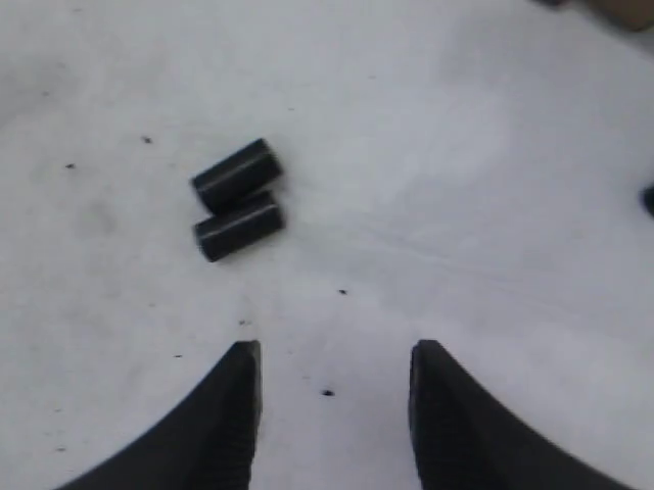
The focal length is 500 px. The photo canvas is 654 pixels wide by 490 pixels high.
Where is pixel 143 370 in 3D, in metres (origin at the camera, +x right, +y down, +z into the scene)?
(-0.081, 0.063, 0.217)

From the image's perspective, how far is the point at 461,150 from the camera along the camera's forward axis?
223 millimetres

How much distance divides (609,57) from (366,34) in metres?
0.110

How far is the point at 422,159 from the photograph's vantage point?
0.222 metres

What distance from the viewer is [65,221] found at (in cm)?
21.1

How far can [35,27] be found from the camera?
0.677 feet

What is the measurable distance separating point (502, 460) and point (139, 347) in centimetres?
18.5

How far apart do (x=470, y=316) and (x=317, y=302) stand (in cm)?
7.0

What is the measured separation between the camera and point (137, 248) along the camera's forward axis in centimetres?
21.4

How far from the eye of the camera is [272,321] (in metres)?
0.220

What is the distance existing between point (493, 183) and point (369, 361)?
0.320 ft

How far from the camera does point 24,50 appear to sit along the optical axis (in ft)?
0.678

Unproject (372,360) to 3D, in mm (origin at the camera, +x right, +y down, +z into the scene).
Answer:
(18, 62, 224)

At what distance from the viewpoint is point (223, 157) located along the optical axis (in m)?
0.215

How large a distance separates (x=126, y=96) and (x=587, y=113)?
20.1 centimetres

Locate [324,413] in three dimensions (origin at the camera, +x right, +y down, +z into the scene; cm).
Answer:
(-0.4, 8.5, 22.4)

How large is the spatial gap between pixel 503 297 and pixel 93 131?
0.631 ft

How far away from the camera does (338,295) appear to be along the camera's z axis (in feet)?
0.727
